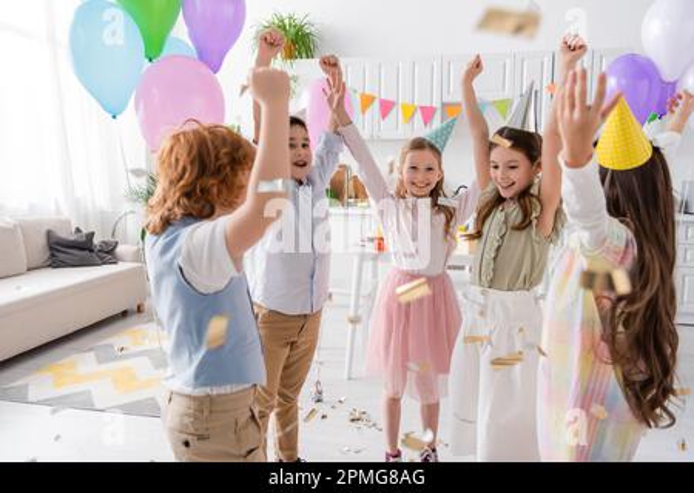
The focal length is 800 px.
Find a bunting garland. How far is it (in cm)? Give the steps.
Position in the image: (426, 108)
Endpoints: (360, 107), (548, 88)
Apparent size = √((548 − 360)² + (107 − 88)²) = 189 px
True size ≈ 114.4 cm
Depth = focal length × true size ÷ apparent size = 800 × 114.4 ÷ 189 = 484.2 cm
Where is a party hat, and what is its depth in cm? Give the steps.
Position in the image: (623, 140)
Endpoints: (622, 97), (623, 170)
Apparent size = √((623 − 622)² + (170 − 97)²) = 73 px
True size ≈ 17.2 cm
Depth = focal length × true size ÷ apparent size = 800 × 17.2 ÷ 73 = 188.5 cm
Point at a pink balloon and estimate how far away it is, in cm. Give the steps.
Position in the image: (176, 97)
Endpoints: (139, 120), (213, 74)
Apparent size = √((213 − 139)² + (120 − 74)²) = 87 px
True size ≈ 26.8 cm
Depth = focal length × true size ÷ apparent size = 800 × 26.8 ÷ 87 = 246.4 cm
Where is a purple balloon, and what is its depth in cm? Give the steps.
Position in the image: (639, 85)
Endpoints: (614, 60), (665, 111)
Apparent size = √((665 − 614)² + (111 − 60)²) = 72 px
True size ≈ 24.9 cm
Depth = focal length × true size ÷ apparent size = 800 × 24.9 ÷ 72 = 276.7 cm
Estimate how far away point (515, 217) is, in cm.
226.1
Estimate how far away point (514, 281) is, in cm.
226.9
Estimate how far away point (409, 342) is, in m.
2.493
